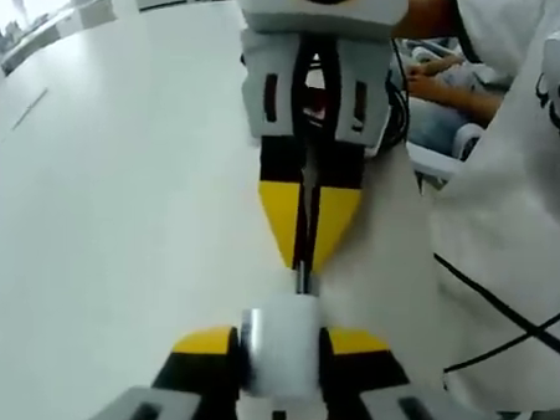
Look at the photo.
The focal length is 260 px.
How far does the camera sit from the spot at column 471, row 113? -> 21.9 in
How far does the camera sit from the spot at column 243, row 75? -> 10.8 in
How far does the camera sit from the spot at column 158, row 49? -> 13.4 in
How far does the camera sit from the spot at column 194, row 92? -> 10.0 in
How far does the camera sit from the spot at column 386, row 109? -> 4.7 in
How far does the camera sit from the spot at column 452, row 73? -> 24.3 in
